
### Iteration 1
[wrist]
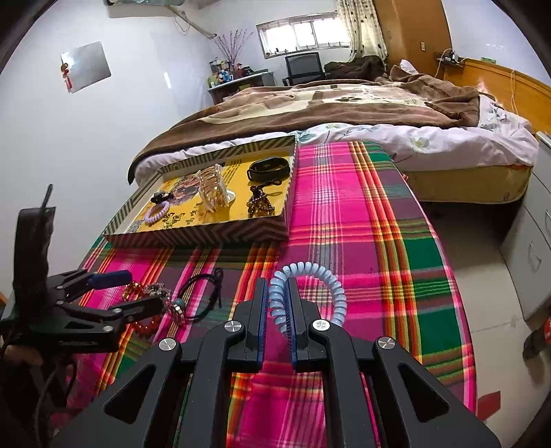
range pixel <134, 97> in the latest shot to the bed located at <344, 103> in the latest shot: 162.3 cm
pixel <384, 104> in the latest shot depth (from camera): 73.3 cm

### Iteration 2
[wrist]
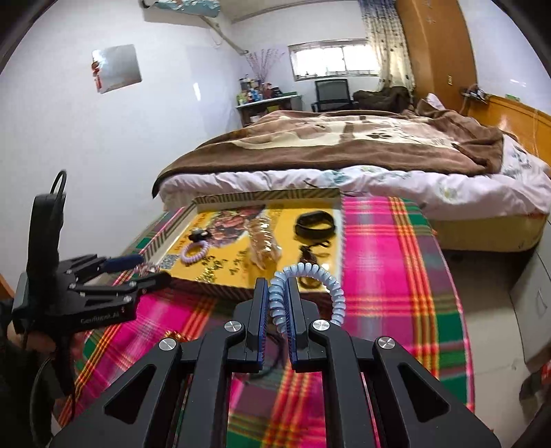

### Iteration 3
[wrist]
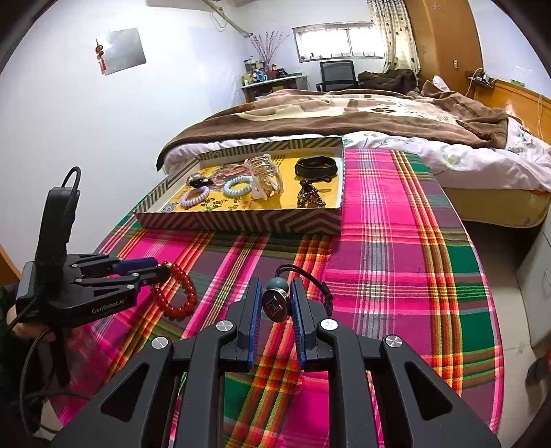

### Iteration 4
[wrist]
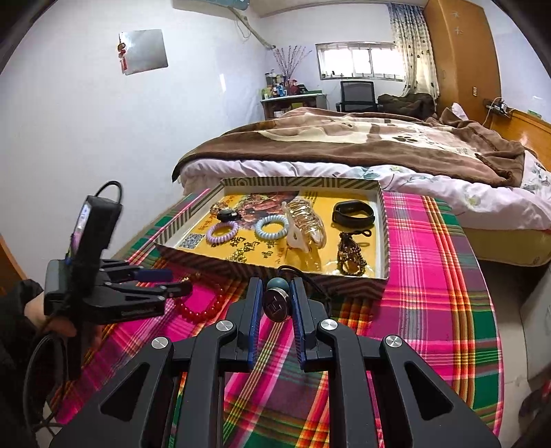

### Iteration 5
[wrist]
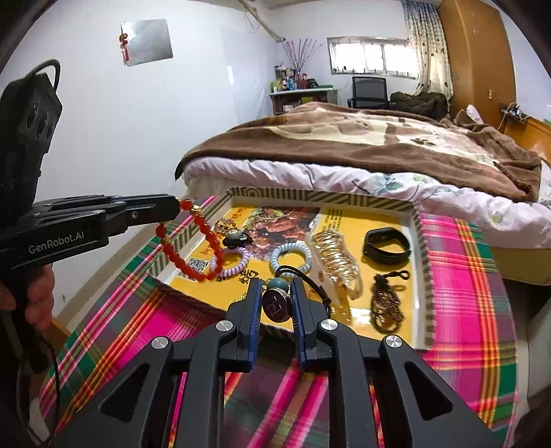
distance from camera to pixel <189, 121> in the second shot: 168.5 cm
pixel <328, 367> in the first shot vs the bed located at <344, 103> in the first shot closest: Pixel <328, 367> in the first shot
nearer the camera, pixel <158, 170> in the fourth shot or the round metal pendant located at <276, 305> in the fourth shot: The round metal pendant located at <276, 305> in the fourth shot
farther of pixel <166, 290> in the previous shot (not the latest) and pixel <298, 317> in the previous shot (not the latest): Pixel <166, 290> in the previous shot (not the latest)
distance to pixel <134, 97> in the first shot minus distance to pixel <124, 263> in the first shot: 95.1 cm
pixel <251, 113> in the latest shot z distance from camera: 201.8 cm
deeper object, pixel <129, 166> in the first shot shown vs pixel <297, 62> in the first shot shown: Pixel <297, 62> in the first shot shown
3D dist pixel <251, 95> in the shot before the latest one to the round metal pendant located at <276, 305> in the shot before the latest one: 263.4 cm
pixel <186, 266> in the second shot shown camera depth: 32.6 cm
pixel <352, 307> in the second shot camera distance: 21.8 cm
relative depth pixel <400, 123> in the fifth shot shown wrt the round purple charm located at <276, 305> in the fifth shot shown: 108.9 cm
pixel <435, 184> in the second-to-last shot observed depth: 47.1 cm
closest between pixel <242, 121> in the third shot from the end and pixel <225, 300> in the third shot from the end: Pixel <225, 300> in the third shot from the end
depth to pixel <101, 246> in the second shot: 105.8 cm
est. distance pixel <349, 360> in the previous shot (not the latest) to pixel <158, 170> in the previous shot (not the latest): 163.6 cm
